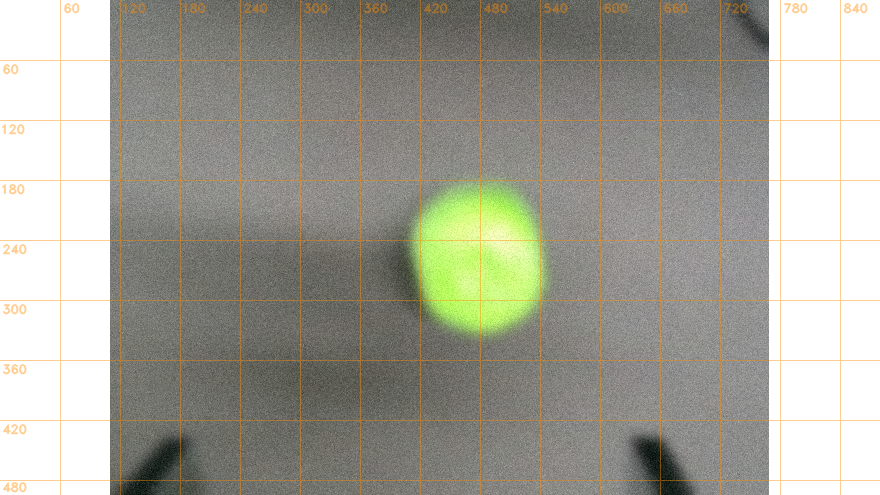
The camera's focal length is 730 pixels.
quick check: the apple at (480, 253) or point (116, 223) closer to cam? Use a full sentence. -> Comparing the apple at (480, 253) with point (116, 223), the nearer to the camera is the apple at (480, 253).
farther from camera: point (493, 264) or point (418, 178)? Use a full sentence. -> Of point (493, 264) and point (418, 178), the one with the larger depth is point (418, 178).
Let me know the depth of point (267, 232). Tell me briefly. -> Point (267, 232) has a depth from the camera of 39.7 cm.
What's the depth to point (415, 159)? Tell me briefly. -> The camera's distance to point (415, 159) comes out to 38.8 cm.
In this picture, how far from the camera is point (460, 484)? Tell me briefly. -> The distance from the camera to point (460, 484) is 41.8 cm.
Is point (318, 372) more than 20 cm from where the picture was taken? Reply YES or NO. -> YES
